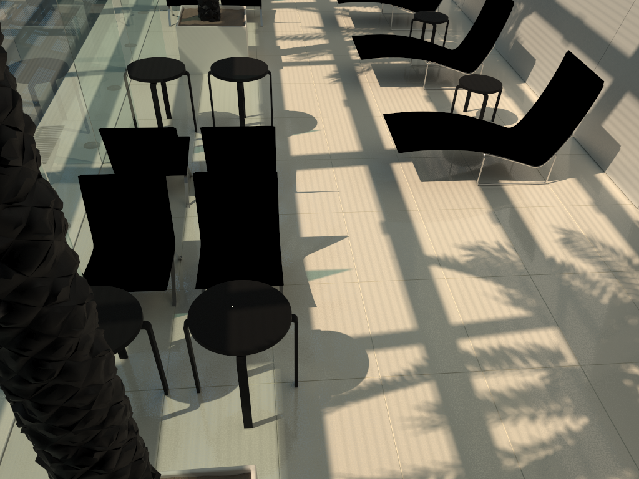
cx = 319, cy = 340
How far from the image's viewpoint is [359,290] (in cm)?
493

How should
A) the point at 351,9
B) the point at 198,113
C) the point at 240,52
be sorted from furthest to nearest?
1. the point at 351,9
2. the point at 240,52
3. the point at 198,113

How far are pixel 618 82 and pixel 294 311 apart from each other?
5.03m

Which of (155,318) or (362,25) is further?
(362,25)

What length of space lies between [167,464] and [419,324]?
233 centimetres

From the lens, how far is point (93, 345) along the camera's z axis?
1216 mm

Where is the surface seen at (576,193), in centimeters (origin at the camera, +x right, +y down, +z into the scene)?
(292, -167, 619)

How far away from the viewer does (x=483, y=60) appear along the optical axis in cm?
782

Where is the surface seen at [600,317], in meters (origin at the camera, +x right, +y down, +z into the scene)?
(2.48, -0.21, 4.79)

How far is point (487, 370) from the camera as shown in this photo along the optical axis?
4324 mm

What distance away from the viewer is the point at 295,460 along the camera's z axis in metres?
3.71

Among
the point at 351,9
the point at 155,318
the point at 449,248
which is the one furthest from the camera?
the point at 351,9

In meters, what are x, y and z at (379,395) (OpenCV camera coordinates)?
(0.46, 0.41, 4.12)

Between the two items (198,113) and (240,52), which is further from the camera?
(240,52)

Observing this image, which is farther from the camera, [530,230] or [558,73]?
[558,73]

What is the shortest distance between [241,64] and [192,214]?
7.15ft

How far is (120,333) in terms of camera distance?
3.42 m

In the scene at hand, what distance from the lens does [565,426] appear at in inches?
157

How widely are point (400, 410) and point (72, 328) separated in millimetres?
3160

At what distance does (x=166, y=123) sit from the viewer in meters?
7.05

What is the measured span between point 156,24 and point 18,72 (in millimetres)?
4392

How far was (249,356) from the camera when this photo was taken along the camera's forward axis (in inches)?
171

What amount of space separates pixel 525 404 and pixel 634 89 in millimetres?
4461
